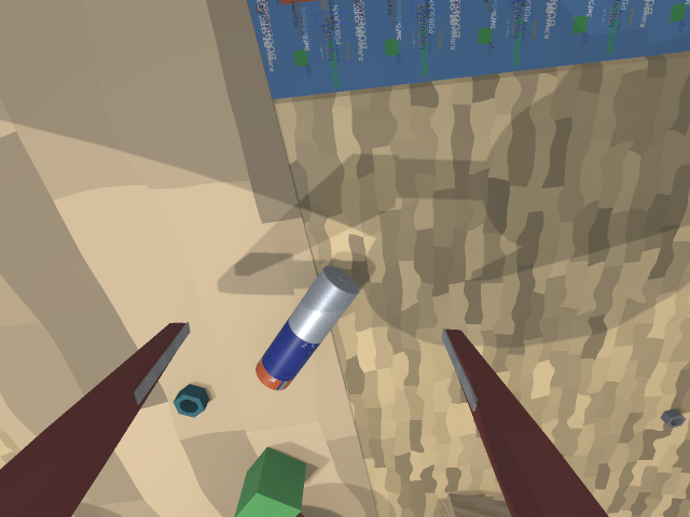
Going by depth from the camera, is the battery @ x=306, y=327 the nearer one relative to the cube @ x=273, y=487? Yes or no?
yes
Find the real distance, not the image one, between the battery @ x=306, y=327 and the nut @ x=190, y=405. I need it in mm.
Close to 103 mm.
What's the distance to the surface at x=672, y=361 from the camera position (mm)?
Around 201 mm.
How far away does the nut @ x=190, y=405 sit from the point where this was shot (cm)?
Maybe 20.9 cm.
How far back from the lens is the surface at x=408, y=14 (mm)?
Roughly 821 mm.
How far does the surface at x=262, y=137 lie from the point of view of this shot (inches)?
The surface at x=262, y=137 sits about 5.9 in away.
